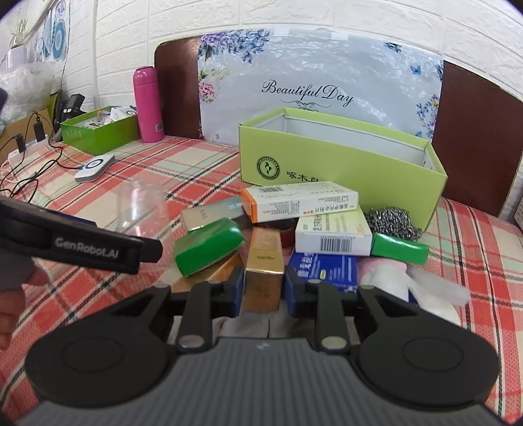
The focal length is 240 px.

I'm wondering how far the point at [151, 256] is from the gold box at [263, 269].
0.089 metres
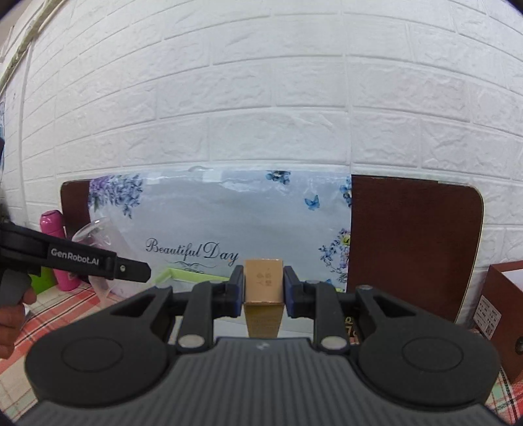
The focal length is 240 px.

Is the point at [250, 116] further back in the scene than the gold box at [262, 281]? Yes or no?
yes
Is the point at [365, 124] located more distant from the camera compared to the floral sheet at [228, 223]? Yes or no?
no
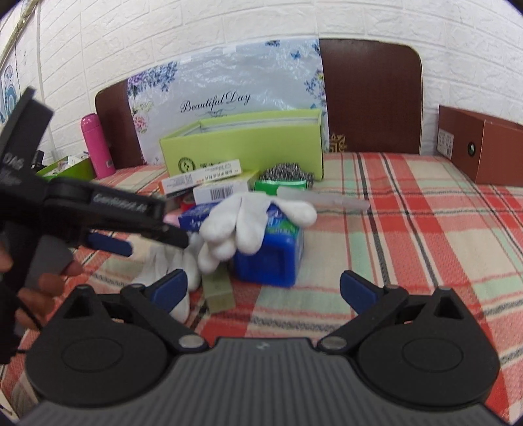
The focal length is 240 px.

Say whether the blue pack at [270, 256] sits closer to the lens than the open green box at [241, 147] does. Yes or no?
yes
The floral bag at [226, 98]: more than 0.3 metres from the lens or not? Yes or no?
yes
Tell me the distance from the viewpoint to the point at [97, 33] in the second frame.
0.356 metres
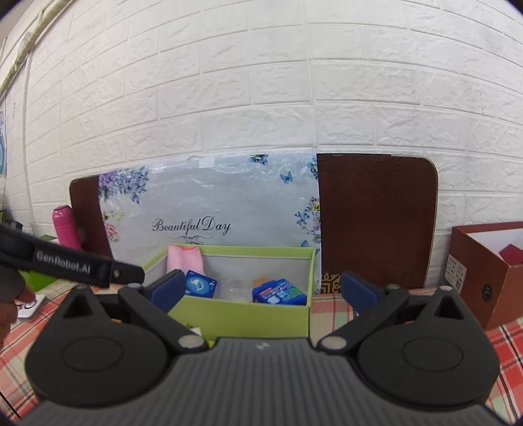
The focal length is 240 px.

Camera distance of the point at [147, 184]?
0.448 metres
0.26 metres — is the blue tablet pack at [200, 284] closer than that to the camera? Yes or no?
no
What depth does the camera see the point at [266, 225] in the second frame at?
0.327 metres
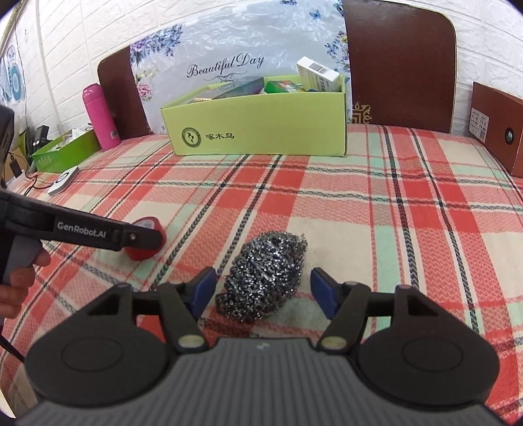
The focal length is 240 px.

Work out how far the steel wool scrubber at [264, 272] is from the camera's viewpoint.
0.131 metres
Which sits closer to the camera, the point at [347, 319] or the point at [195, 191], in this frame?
the point at [347, 319]
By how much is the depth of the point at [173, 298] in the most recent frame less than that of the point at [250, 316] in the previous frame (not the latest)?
0.192 metres
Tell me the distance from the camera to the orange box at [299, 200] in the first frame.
0.236 metres
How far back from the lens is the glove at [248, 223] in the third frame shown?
0.165 metres
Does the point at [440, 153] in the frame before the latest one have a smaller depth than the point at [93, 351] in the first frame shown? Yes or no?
no
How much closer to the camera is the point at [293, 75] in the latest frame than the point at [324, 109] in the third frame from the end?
0.063 metres
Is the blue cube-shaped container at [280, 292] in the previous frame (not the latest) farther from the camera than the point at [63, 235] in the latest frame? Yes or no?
yes
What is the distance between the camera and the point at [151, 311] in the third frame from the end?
0.068 metres
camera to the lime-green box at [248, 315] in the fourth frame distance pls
0.271 metres
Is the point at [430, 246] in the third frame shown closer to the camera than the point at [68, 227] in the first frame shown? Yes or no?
no
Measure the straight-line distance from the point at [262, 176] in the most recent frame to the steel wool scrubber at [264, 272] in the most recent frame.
0.184 metres
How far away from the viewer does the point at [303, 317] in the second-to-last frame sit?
0.256 metres
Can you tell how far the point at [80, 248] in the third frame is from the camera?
0.293 metres
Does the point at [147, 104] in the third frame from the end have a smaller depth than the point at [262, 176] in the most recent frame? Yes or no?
no
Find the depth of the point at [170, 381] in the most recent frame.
0.041 metres
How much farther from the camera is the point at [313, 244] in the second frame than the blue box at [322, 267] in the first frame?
0.132 metres
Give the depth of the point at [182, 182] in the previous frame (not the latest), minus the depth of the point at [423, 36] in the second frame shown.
0.202 metres
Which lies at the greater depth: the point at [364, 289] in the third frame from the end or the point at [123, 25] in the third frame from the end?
the point at [123, 25] in the third frame from the end
